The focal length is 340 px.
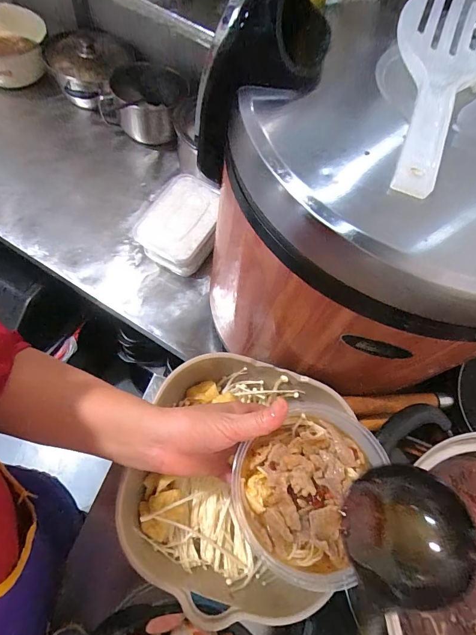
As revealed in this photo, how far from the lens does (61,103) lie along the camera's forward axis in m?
0.82

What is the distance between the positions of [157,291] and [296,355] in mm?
335

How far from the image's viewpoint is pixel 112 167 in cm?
75.6

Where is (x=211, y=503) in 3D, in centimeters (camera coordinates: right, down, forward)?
(-2.9, 20.9, 37.0)

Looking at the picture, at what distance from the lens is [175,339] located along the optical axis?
594 mm

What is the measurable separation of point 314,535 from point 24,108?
1.01 meters

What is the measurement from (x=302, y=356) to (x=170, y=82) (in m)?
0.72

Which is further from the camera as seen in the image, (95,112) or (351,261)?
(95,112)

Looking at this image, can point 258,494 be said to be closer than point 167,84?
Yes

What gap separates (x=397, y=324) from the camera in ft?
0.90

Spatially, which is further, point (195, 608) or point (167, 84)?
point (167, 84)

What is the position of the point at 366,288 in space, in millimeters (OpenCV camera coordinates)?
(94, -20, 251)

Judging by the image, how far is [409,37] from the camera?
0.32 m

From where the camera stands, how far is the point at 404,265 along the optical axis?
9.17 inches

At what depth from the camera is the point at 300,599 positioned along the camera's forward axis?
31.2 centimetres

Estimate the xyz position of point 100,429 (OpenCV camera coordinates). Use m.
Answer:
(-0.120, 0.098, 0.289)

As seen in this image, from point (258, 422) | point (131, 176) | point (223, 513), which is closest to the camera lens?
point (258, 422)

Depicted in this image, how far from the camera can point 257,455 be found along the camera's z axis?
1.000 feet

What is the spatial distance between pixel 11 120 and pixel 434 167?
1001 mm

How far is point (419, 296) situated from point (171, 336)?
43.4 centimetres

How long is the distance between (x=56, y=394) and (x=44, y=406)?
0.048 feet

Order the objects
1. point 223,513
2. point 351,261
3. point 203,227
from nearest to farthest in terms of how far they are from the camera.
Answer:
point 351,261 < point 223,513 < point 203,227

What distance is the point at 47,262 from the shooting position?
62.0 cm
